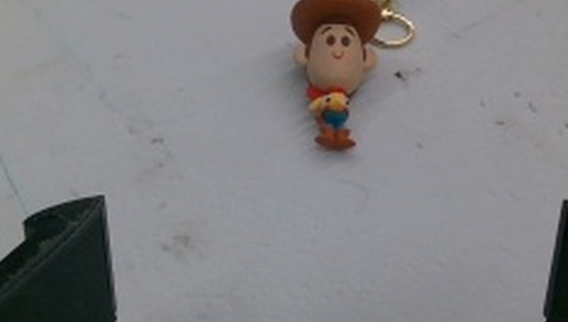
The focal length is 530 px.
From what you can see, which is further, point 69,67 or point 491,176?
point 69,67

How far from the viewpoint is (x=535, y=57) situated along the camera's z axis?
25.2 cm

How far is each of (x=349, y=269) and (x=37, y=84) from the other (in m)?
0.180

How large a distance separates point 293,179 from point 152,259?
6.3 centimetres

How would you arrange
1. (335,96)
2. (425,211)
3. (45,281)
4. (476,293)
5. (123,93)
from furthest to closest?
(123,93) → (335,96) → (425,211) → (476,293) → (45,281)

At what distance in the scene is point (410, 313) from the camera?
17.3cm

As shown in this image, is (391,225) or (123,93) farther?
(123,93)

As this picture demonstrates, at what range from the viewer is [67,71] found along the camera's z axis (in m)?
0.267

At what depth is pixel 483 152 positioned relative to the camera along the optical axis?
0.216 meters

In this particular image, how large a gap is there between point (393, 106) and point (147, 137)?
10.9 cm

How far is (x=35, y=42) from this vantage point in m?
0.284

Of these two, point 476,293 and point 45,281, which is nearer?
point 45,281

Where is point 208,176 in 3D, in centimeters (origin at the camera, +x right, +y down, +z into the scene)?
(-3.1, 0.7, 21.7)

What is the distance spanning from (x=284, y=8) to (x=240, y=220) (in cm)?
13.7

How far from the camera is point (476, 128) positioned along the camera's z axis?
22.5 cm

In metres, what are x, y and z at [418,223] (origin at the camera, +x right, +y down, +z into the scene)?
(0.050, 0.023, 0.196)

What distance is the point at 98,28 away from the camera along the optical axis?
0.288m

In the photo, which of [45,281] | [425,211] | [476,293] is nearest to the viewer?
[45,281]

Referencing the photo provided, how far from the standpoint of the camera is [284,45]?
26.9 centimetres

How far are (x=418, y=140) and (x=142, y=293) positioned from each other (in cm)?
12.6

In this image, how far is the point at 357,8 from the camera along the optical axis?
0.235 metres

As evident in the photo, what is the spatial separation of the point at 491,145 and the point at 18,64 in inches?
9.13

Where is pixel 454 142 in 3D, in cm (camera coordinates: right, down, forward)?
(7.0, -0.7, 22.0)
